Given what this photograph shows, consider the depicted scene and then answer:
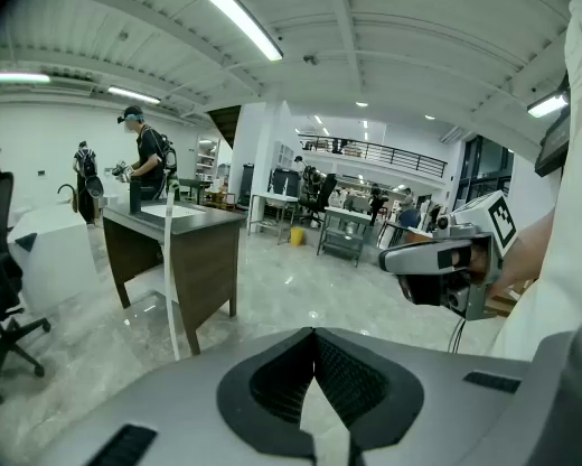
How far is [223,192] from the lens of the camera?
11.196 ft

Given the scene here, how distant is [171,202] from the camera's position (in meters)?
0.529

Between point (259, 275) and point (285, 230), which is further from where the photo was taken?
point (285, 230)

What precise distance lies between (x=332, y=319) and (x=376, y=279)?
3.831 feet

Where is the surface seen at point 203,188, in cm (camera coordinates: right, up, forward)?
(-177.7, 90.2, 324.9)

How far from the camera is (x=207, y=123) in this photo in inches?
181.20

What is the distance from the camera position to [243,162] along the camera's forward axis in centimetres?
360.5

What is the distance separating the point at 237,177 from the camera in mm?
3631

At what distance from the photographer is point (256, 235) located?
311.6cm

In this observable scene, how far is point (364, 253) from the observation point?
2816 mm

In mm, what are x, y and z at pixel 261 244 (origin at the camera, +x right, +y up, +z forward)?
(-476, -185, 2702)

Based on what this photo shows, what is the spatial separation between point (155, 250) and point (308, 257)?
1916 mm

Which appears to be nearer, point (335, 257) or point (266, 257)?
point (266, 257)

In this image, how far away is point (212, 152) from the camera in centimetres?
516.0

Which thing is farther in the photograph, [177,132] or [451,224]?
[177,132]

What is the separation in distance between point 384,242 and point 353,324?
2.263 m

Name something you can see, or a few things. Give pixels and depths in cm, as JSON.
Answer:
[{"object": "broom", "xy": [168, 275], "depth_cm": 54.6}]

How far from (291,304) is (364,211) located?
7.779 ft
